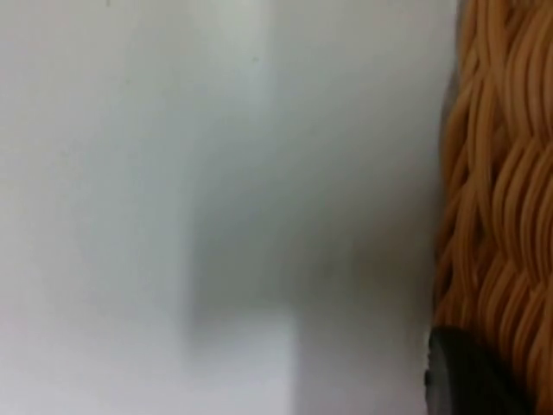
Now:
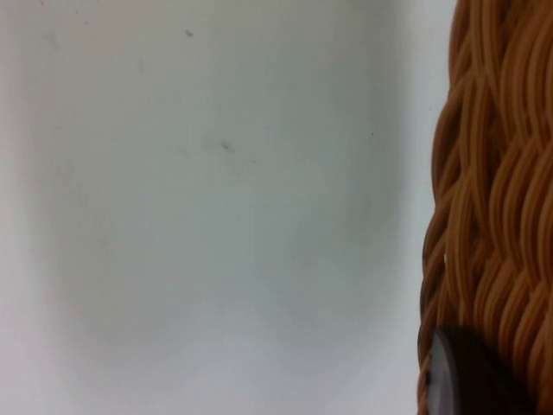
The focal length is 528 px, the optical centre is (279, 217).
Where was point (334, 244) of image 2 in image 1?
out of view
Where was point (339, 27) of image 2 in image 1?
out of view
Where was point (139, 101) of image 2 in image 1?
out of view
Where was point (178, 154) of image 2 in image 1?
out of view
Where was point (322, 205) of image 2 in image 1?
out of view
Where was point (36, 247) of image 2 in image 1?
out of view
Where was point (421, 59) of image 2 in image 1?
out of view
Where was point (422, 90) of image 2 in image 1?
out of view
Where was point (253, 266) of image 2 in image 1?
out of view
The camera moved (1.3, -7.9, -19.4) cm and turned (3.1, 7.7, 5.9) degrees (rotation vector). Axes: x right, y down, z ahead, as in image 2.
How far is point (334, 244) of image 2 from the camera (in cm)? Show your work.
In image 1: out of view, so can't triangulate
Depth by eye: about 33.4 cm
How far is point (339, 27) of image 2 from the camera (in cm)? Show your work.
In image 1: out of view, so can't triangulate
Depth by eye: about 30.9 cm
